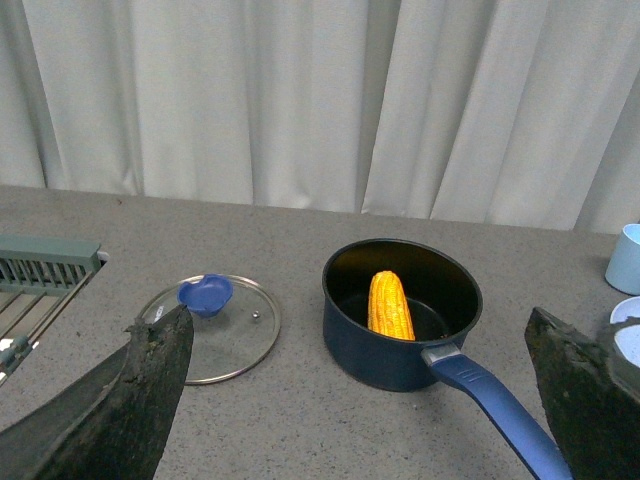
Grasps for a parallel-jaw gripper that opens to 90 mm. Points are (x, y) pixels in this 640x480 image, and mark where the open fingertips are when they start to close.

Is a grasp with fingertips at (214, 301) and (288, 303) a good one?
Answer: No

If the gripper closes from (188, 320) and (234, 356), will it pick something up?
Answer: No

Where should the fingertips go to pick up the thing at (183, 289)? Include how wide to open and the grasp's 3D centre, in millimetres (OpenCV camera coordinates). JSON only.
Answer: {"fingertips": [[170, 313], [242, 302]], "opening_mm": 82, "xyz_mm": [-131, 72, 467]}

